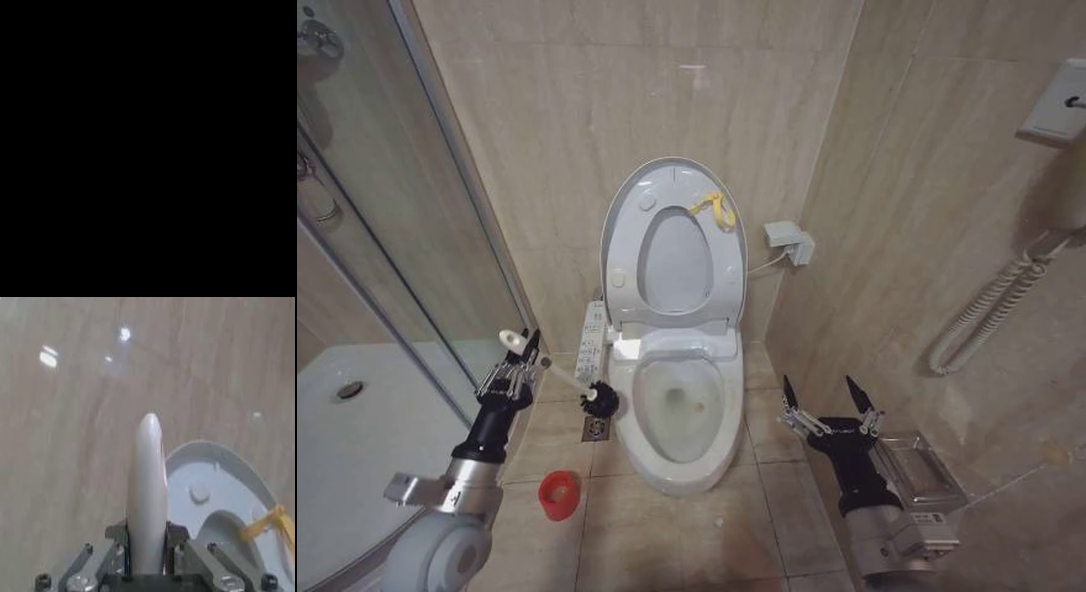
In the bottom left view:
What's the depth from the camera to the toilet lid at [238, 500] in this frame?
Estimated at 64.1 cm.
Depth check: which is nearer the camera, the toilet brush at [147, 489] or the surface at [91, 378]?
Closer: the toilet brush at [147, 489]
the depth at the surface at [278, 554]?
I'd estimate 62.6 cm.
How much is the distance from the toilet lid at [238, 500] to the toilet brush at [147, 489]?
Close to 49.3 cm.
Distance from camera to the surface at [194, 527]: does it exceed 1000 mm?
no
